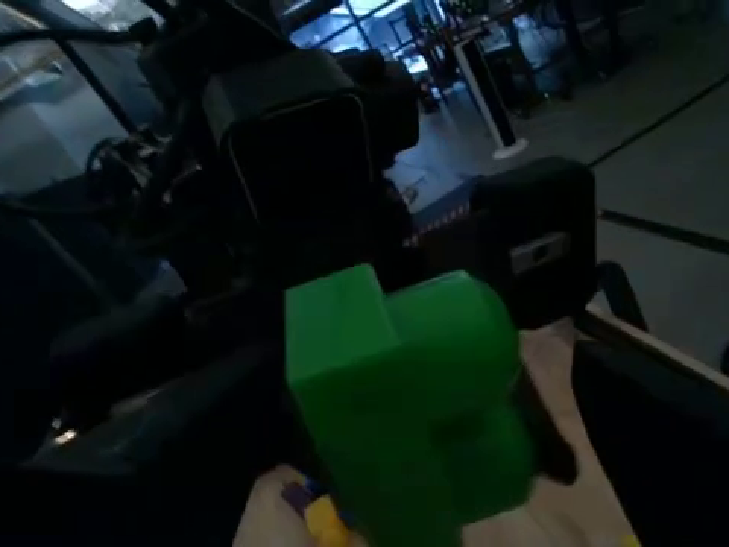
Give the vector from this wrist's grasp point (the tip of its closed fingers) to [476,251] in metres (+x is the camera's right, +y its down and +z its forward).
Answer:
(0.021, -0.026, 0.049)

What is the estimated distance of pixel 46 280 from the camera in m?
3.470

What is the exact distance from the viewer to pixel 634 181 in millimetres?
2601

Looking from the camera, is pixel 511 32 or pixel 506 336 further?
pixel 511 32

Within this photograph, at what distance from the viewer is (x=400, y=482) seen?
8.7 cm

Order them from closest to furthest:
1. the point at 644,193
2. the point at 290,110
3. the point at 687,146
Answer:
the point at 290,110
the point at 644,193
the point at 687,146

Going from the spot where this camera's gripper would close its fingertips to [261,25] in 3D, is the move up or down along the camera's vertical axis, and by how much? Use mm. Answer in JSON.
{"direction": "up", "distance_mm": 120}

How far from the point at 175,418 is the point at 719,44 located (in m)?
4.728

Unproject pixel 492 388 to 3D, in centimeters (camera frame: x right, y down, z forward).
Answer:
(2.2, 2.0, 8.5)

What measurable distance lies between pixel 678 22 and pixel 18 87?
19.372ft

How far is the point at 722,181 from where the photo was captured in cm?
218.2

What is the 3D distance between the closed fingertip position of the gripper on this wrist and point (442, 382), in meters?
0.024

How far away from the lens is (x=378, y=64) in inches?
6.48

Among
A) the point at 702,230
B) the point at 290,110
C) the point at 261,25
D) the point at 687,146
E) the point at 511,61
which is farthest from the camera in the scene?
the point at 511,61

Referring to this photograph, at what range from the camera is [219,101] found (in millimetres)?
164

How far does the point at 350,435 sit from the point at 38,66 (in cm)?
521.6

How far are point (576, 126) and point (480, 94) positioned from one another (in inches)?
30.87

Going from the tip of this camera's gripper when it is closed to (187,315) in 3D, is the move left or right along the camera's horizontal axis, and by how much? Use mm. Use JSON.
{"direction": "left", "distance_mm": 71}

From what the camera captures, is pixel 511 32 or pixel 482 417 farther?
pixel 511 32

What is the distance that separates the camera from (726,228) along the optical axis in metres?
1.903

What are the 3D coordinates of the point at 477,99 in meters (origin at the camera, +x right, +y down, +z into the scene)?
(0.915, -1.399, 3.951)

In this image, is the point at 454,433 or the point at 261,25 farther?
the point at 261,25

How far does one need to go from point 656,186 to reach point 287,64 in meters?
2.763

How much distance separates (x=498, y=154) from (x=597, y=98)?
1008 millimetres

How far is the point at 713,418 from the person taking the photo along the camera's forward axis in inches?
2.67

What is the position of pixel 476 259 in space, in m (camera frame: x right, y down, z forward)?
(0.036, -0.005, 0.157)

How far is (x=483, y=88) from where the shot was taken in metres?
3.918
